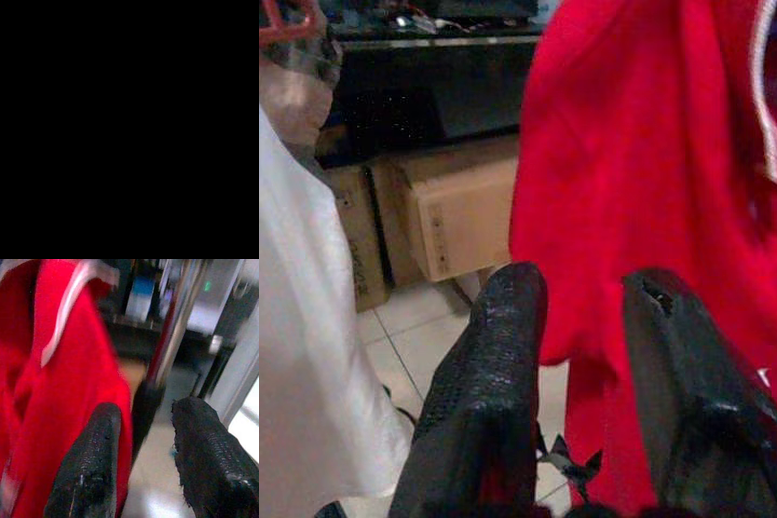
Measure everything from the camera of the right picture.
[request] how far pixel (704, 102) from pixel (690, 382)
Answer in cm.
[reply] About 16.6 centimeters apart.
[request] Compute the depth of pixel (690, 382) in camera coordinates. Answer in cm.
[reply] Roughly 6.1 centimeters.
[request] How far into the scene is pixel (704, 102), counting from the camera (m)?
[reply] About 0.190 meters from the camera.
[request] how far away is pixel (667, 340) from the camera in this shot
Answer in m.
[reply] That's 0.068 meters.
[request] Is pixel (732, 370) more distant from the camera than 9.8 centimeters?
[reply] no
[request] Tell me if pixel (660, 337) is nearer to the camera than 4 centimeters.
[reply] no
